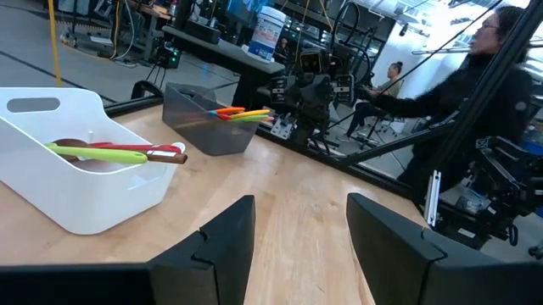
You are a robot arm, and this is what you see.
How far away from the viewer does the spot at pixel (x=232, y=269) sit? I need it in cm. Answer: 7.0 cm
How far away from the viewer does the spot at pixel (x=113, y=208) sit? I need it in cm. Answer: 27.7 cm
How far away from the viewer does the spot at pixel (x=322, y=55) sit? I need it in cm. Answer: 56.8 cm
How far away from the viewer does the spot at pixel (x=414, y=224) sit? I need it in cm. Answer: 7.6 cm
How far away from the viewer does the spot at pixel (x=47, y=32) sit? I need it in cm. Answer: 395.1 cm
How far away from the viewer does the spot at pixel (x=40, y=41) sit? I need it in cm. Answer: 352.0 cm
